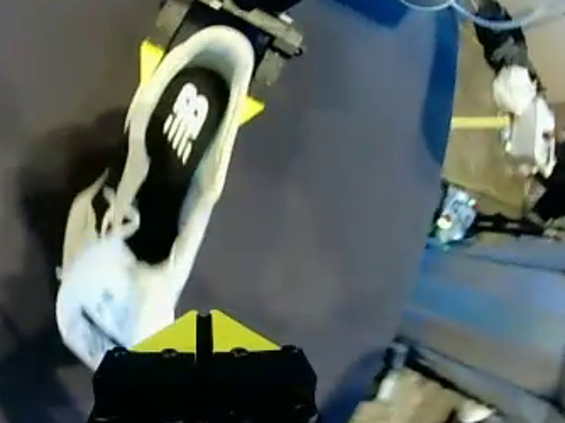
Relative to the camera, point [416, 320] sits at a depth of 77.2 cm.
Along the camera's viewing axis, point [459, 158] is 170.5 cm out.
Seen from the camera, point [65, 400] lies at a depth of 28.5 cm.
